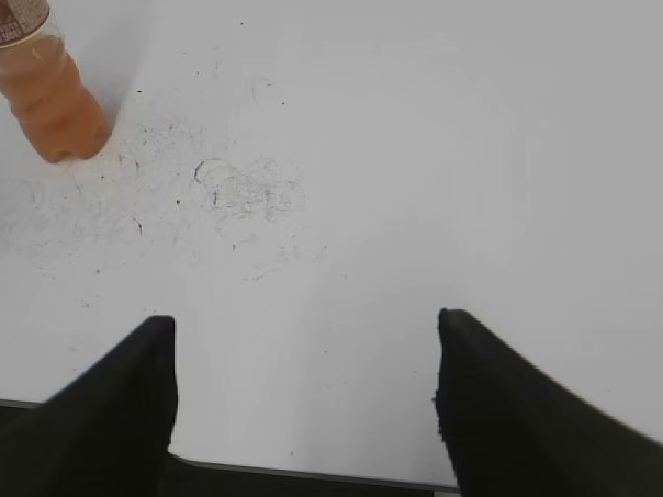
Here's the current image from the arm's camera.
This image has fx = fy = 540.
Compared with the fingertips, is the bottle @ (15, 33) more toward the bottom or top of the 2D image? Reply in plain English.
The bottle @ (15, 33) is nearer the top of the 2D image than the fingertips.

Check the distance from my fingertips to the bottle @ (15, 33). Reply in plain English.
The straight-line distance between the gripper tips and the bottle is 32.3 centimetres.

